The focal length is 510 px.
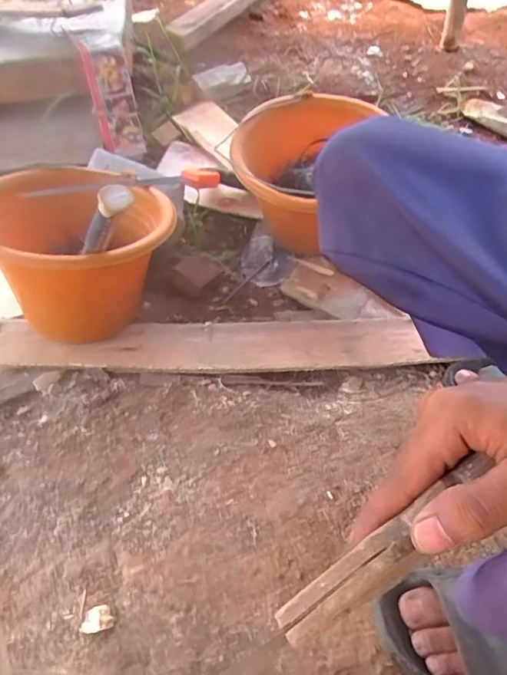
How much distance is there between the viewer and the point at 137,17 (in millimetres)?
1332

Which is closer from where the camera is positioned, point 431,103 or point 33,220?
point 33,220

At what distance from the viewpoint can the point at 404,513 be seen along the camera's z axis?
9.65 inches

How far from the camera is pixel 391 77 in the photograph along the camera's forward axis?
1.162 metres

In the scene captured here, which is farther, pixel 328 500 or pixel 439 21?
pixel 439 21

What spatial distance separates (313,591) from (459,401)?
113mm

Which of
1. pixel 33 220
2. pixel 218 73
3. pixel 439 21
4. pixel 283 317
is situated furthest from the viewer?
pixel 439 21

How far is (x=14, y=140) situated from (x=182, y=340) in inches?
18.60

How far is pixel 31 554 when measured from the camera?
1.652 feet

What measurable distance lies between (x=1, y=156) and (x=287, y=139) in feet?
1.554

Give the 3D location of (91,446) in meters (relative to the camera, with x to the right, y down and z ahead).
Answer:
(-0.185, 0.124, 0.582)

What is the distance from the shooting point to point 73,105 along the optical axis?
865 millimetres

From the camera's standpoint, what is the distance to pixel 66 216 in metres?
0.734

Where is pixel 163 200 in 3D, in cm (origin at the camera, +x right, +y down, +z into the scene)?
(-11.8, -18.0, 66.8)

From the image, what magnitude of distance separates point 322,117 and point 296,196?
0.236m

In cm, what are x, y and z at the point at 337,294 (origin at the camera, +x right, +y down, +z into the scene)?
(13.4, -6.9, 81.5)

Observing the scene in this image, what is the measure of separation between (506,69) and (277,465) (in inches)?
44.59

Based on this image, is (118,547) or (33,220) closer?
(118,547)

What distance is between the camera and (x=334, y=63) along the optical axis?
3.866 feet

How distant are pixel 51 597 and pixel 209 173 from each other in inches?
25.43

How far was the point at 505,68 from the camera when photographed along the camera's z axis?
1.185 metres

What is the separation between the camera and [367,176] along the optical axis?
47.1 cm

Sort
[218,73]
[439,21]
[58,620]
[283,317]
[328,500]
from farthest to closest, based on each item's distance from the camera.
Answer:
[439,21], [218,73], [283,317], [328,500], [58,620]
